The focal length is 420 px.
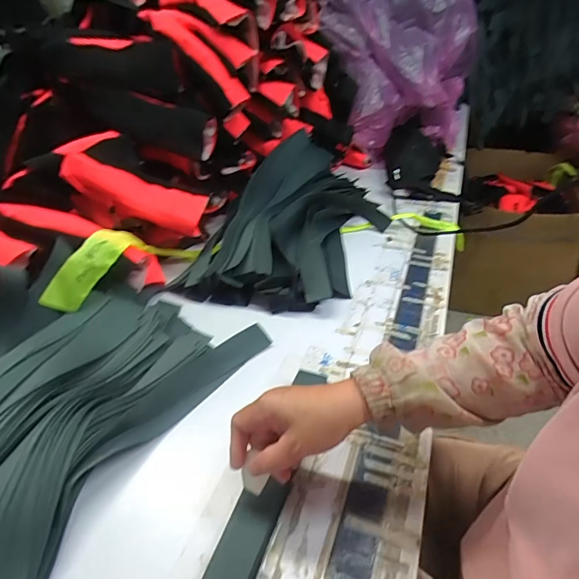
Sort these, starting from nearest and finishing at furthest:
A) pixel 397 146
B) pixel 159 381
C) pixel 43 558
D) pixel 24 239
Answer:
pixel 43 558 → pixel 159 381 → pixel 24 239 → pixel 397 146

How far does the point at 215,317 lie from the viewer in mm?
655

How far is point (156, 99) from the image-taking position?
0.729 metres

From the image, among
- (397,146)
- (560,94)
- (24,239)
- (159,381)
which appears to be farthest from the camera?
(560,94)

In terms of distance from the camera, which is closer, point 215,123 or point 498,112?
point 215,123

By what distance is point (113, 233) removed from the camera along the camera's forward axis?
63.2 cm

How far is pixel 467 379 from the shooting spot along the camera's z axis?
0.376 m

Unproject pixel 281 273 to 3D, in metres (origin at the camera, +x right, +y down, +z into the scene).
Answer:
(-0.013, -0.026, 0.655)

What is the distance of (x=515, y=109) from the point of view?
161.5 cm

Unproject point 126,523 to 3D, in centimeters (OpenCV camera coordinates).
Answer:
(-16.1, 23.1, 41.8)

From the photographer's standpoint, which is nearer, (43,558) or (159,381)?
(43,558)

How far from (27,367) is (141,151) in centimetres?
42.7

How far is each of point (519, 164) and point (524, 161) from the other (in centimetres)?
2.1

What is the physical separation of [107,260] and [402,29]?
0.890 m

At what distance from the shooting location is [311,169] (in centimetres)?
88.3

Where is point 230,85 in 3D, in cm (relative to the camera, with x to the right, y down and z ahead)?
(-10.2, -35.7, 73.7)

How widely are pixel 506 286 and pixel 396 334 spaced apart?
1.015 metres

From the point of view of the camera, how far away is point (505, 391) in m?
0.374

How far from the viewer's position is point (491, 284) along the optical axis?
1.437 m

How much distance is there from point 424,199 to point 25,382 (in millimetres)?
820

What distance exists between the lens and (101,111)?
2.387 ft

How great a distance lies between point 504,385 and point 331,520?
0.209 meters
